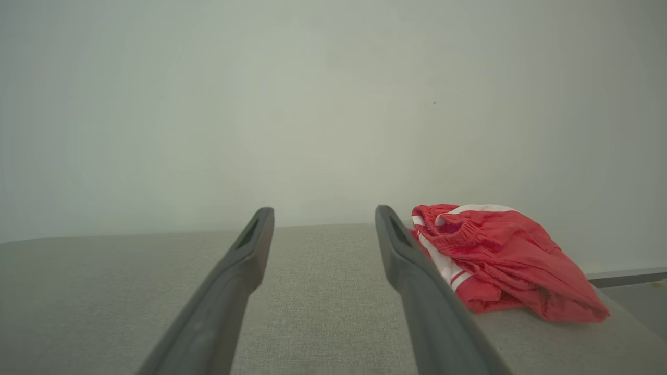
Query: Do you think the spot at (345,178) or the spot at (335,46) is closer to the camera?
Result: The spot at (335,46).
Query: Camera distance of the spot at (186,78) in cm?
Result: 51.3 centimetres.
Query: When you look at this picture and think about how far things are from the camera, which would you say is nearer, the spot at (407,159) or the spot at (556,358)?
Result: The spot at (556,358).
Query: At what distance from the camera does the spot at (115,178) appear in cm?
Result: 58.9 centimetres.
